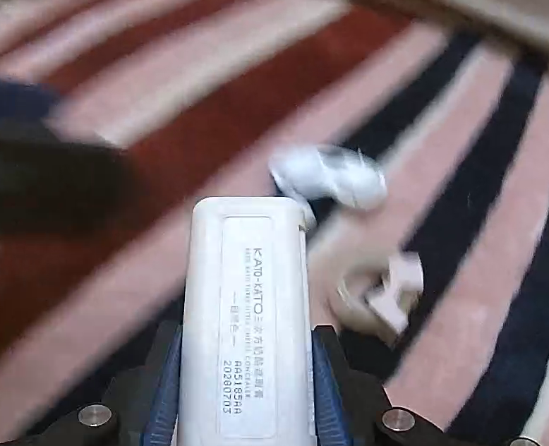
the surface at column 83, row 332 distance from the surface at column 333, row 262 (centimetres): 12
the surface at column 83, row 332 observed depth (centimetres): 18
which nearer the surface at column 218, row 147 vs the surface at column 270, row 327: surface at column 270, row 327
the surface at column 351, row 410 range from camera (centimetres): 8
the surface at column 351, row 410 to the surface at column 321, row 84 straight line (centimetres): 27
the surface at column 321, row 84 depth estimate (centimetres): 30
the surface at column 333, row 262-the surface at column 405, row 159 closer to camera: surface at column 333, row 262
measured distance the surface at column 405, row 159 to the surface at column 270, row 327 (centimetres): 18
